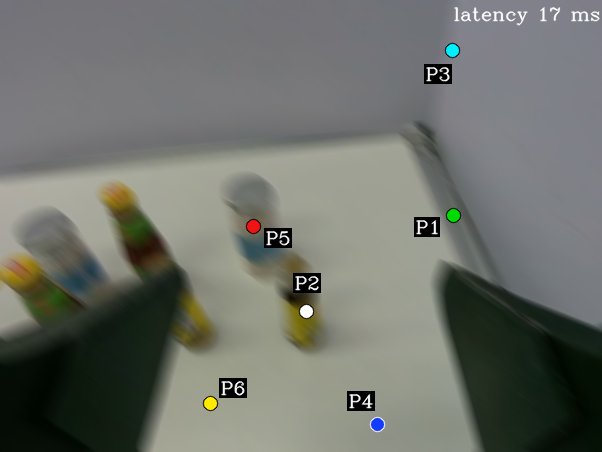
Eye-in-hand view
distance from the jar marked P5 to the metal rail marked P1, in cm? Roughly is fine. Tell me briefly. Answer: Straight line: 35 centimeters.
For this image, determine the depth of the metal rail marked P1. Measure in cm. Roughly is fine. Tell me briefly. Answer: Approximately 69 centimeters.
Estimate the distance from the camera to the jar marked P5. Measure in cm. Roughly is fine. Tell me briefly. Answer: Somewhere near 54 centimeters.
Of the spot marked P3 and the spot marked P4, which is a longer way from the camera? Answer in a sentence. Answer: The spot marked P3 is further.
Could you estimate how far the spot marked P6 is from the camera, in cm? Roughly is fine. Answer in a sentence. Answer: The spot marked P6 sits about 51 centimeters away.
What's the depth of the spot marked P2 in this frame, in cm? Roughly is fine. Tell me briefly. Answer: 48 centimeters or so.
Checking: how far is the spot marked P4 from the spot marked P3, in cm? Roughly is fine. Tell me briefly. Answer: Close to 60 centimeters.
